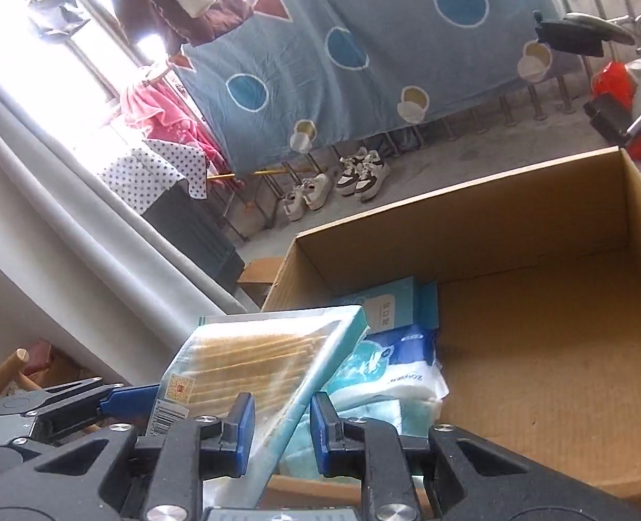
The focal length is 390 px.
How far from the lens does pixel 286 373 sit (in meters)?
0.158

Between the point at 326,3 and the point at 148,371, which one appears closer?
the point at 148,371

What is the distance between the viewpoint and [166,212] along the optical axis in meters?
1.395

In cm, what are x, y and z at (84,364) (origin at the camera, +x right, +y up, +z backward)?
(-80.2, -34.2, -113.3)

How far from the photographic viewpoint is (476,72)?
1346 mm

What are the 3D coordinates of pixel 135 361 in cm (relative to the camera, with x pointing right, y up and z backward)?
(-58.9, -31.6, -112.8)

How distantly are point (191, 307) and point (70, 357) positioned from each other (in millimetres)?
491

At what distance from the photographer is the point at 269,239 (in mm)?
1866

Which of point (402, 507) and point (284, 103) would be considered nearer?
point (402, 507)

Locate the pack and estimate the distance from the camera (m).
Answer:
[253,364], 0.171 m

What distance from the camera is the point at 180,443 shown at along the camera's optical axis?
3.14 inches

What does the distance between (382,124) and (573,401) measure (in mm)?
1565

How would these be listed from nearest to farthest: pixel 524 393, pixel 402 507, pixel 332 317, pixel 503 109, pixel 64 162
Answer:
pixel 402 507, pixel 332 317, pixel 524 393, pixel 64 162, pixel 503 109

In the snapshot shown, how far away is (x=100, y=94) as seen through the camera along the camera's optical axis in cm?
186.8

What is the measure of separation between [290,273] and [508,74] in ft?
4.587

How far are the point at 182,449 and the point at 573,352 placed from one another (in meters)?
0.329

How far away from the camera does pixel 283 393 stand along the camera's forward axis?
0.151 m

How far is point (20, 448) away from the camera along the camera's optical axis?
11.6 cm
